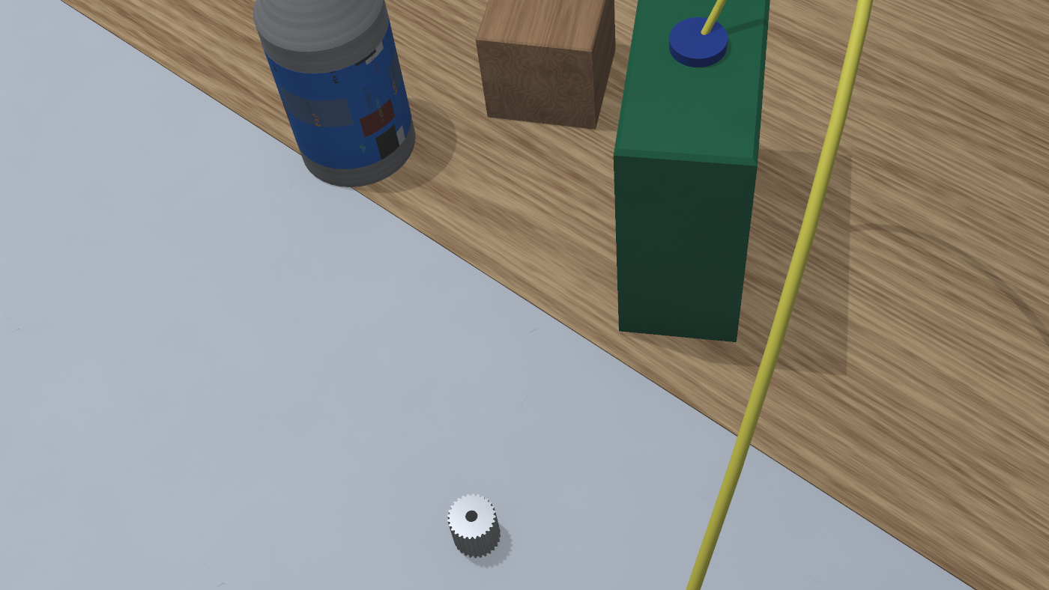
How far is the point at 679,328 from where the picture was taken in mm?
577

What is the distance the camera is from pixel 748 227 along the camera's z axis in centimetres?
50.4

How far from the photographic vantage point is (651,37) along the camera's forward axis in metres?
0.511

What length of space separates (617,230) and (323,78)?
0.167m

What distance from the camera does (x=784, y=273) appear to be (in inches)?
23.64

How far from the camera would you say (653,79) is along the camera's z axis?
0.498 meters

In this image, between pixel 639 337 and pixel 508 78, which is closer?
pixel 639 337

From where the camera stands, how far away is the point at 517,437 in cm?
56.4

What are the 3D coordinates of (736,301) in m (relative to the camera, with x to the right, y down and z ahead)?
(0.095, 0.003, 0.550)

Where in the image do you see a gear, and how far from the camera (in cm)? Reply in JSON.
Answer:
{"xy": [473, 525], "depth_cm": 51.8}

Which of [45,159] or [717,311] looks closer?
[717,311]

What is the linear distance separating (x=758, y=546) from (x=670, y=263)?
0.414 feet

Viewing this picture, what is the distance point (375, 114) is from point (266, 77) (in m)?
0.118

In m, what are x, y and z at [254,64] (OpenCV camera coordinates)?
(-0.155, -0.132, 0.709)

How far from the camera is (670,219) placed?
0.508 meters

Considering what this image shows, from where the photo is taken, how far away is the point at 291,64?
580 mm

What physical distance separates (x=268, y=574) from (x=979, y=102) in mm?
430

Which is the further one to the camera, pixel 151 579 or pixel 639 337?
pixel 639 337
